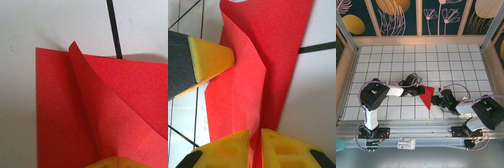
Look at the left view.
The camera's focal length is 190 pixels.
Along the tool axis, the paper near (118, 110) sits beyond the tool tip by 0.011 meters.
